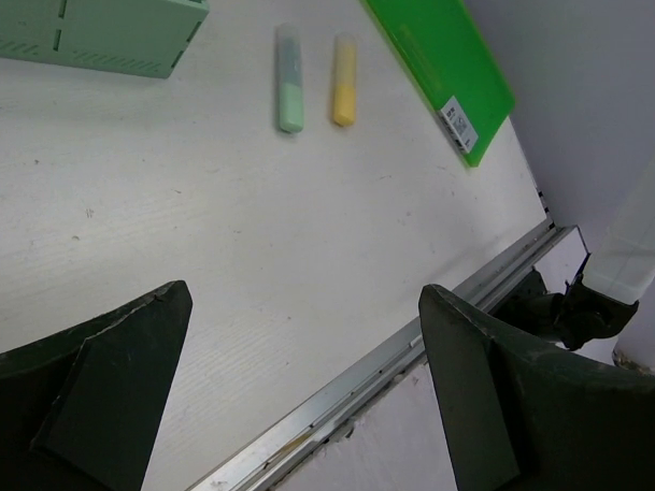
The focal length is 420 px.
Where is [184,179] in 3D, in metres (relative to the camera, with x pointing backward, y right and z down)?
(-0.333, -0.114, -0.052)

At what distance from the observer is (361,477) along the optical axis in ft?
1.234

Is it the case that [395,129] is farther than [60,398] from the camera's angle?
Yes

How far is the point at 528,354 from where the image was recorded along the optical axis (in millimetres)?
84

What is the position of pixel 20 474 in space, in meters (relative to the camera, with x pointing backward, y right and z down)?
(-0.071, -0.053, 0.039)

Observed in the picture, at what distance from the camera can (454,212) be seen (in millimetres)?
550

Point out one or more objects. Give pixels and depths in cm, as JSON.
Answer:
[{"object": "metal rail", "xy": [359, 384], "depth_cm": 40.5}, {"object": "yellow highlighter", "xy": [345, 82], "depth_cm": 45.0}, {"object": "green highlighter", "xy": [289, 80], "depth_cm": 40.2}]

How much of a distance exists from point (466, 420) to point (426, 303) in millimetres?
44

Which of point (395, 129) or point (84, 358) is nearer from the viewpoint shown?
point (84, 358)

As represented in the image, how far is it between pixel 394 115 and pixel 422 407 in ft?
1.101

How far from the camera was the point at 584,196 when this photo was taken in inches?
28.76

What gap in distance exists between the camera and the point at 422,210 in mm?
511

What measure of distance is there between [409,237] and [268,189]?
0.184 meters

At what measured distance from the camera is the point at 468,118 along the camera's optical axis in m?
0.604

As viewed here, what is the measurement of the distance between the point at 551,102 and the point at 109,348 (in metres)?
0.790

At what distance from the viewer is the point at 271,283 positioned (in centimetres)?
36.3

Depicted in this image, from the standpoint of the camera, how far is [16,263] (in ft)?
0.836

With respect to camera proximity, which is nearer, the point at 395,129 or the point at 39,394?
the point at 39,394
